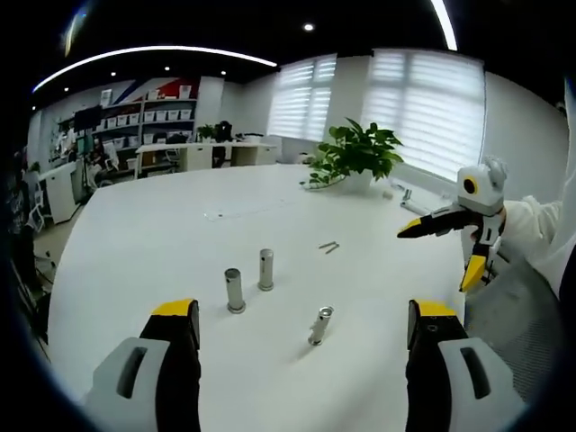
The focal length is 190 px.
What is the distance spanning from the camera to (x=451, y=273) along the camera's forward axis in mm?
361

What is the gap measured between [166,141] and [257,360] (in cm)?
381.8

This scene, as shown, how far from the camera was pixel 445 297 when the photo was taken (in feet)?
0.93

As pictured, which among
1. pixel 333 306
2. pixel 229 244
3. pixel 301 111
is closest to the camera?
pixel 333 306

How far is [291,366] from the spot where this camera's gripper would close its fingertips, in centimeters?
11.9

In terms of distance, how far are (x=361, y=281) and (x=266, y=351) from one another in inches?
8.27

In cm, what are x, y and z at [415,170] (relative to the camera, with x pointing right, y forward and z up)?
(143.8, 201.0, 61.1)

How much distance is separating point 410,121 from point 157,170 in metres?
5.06

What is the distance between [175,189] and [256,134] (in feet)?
11.90

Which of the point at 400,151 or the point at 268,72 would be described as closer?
the point at 400,151

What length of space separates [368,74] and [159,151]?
461.1 centimetres

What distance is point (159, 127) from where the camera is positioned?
11.205ft

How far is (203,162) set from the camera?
251.8 cm

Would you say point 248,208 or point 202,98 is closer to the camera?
point 248,208

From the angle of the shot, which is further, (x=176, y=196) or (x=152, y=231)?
(x=176, y=196)

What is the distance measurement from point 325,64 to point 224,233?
371.8 centimetres

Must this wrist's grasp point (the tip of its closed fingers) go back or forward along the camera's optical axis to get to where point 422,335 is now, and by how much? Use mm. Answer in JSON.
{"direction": "back", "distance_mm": 51}

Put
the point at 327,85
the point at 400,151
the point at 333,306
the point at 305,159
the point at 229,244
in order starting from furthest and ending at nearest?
1. the point at 327,85
2. the point at 400,151
3. the point at 305,159
4. the point at 229,244
5. the point at 333,306

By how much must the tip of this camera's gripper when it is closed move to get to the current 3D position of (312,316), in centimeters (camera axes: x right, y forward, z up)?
(1.4, 12.5, -7.6)

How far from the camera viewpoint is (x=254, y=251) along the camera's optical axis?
14.19 inches

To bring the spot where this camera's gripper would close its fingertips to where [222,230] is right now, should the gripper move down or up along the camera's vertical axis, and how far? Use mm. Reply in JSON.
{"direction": "up", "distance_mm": 33}

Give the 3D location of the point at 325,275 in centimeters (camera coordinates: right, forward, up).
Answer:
(4.5, 32.6, -10.0)

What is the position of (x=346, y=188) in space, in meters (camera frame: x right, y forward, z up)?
(0.229, 0.921, 0.154)

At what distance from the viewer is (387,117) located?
2115mm

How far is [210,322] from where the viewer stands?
0.655ft

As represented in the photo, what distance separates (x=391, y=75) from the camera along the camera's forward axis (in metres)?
1.87

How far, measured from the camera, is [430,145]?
1.80 meters
